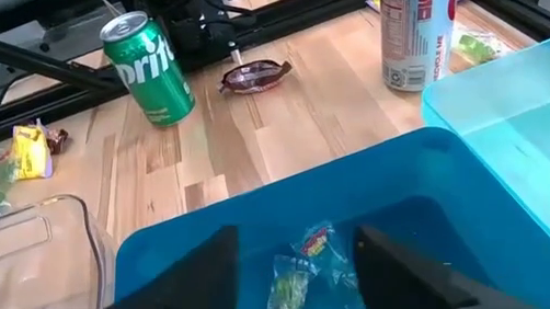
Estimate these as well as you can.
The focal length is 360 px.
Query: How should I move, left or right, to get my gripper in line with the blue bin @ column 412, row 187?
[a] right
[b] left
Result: a
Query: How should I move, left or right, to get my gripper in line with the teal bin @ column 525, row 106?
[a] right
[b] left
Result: a
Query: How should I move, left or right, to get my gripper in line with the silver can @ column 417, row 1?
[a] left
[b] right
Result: b
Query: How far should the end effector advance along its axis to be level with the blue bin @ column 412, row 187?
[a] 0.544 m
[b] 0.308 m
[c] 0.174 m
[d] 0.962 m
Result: c
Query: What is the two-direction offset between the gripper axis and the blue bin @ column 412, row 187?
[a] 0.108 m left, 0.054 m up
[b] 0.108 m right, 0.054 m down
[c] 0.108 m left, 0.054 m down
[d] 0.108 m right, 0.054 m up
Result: b
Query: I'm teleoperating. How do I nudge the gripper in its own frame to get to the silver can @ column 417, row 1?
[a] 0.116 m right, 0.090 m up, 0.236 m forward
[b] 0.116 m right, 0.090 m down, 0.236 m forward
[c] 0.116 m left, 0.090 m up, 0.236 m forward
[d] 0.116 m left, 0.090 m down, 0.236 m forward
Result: a
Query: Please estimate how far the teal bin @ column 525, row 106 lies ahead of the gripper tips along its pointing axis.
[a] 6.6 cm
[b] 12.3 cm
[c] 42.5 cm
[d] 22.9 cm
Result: d
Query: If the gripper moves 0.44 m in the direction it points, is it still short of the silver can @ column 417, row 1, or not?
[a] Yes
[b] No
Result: b
